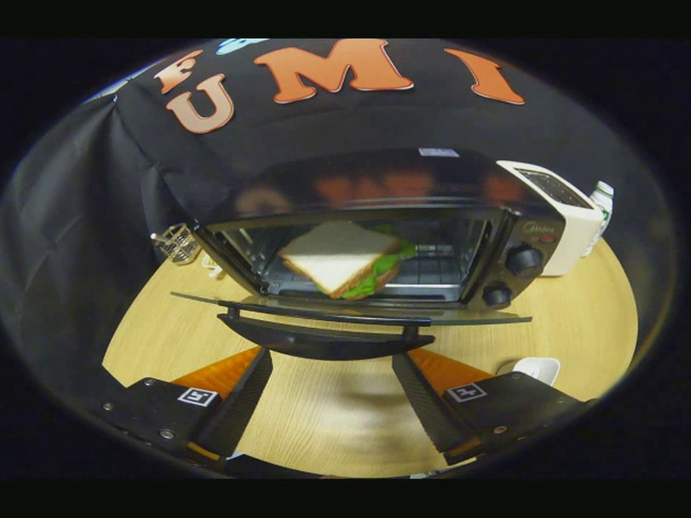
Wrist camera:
Question: How far back from the lens is the black toaster oven at (368,187)?
Answer: Approximately 0.222 metres.

Question: depth of the spot at pixel (351,399)
Answer: The spot at pixel (351,399) sits about 0.250 metres away.

Question: Who is nearer to the camera, the spot at pixel (479,254) or the spot at pixel (266,409)?
Answer: It's the spot at pixel (479,254).

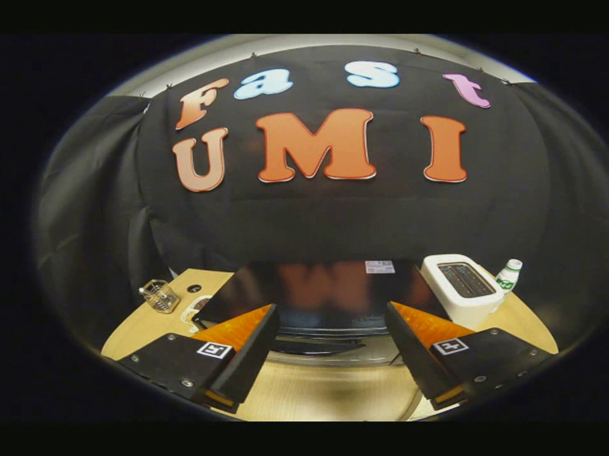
Question: How far back from the lens is the toaster oven at (313,288)?
Answer: Approximately 0.344 metres.

Question: depth of the spot at pixel (484,178)
Answer: The spot at pixel (484,178) sits about 0.499 metres away.

Question: Who is nearer to the camera, the spot at pixel (408,218) or the spot at pixel (228,199)?
Answer: It's the spot at pixel (408,218).

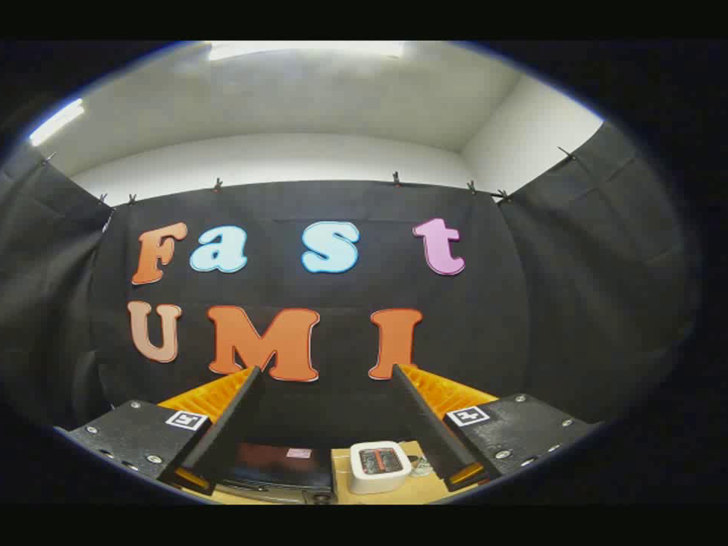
Question: How far back from the lens is the spot at pixel (457,357)?
Answer: Approximately 0.774 metres.

Question: depth of the spot at pixel (335,262)
Answer: The spot at pixel (335,262) sits about 0.787 metres away.

